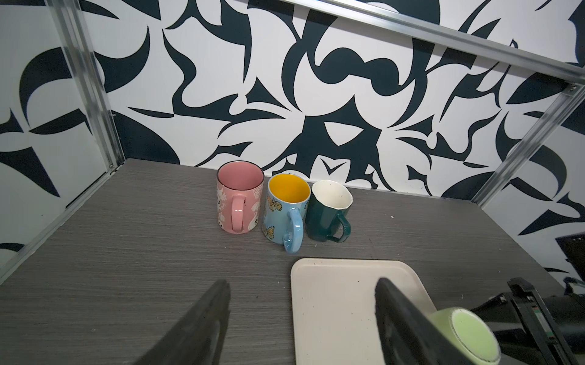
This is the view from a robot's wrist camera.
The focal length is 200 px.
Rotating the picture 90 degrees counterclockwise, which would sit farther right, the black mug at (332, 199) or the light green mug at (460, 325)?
The light green mug
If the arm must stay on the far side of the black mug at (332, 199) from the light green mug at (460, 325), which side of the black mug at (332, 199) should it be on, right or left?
Left
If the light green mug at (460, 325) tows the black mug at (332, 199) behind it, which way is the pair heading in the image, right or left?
Right
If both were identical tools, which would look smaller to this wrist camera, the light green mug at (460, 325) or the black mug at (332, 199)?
The black mug
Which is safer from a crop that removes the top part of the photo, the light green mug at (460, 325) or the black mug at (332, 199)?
The light green mug
